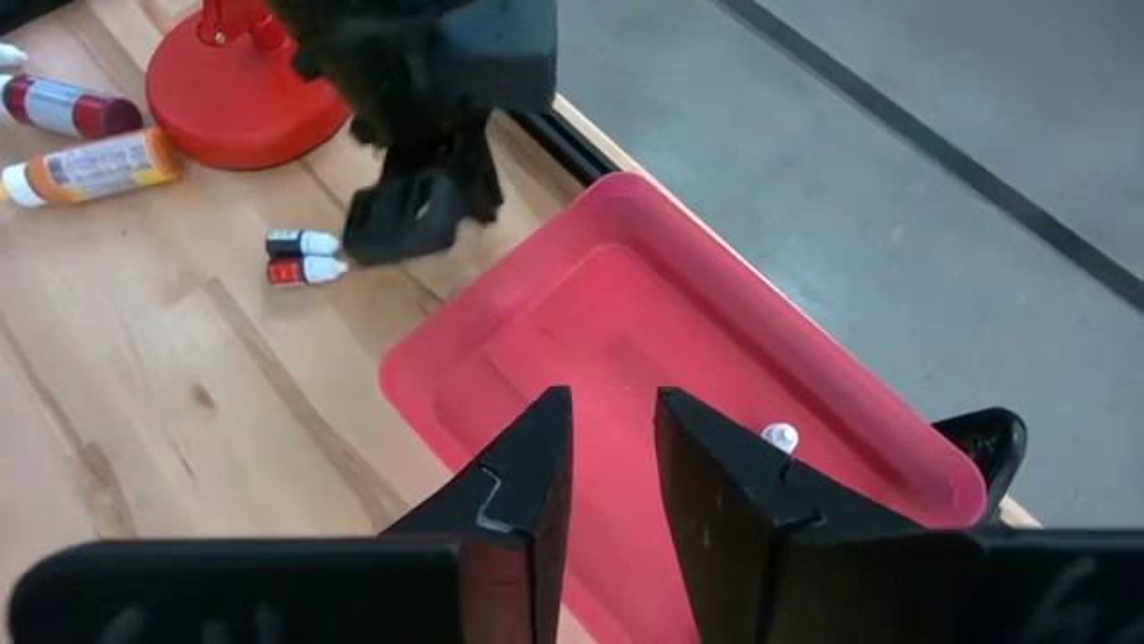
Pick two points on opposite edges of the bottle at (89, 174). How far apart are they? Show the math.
True size ≈ 3.5 cm
Edge pixels: (82, 144), (95, 198)
Apparent size = √((95 − 82)² + (198 − 144)²) = 56 px
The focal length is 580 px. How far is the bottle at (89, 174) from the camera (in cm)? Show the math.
Depth = focal length × true size / apparent size = 580 × 3.5 / 56 = 36.2 cm
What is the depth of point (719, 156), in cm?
147.4
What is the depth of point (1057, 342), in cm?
130.1
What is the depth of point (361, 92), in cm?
25.2
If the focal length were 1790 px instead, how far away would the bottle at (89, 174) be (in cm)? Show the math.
Depth = focal length × true size / apparent size = 1790 × 3.5 / 56 = 111.9 cm
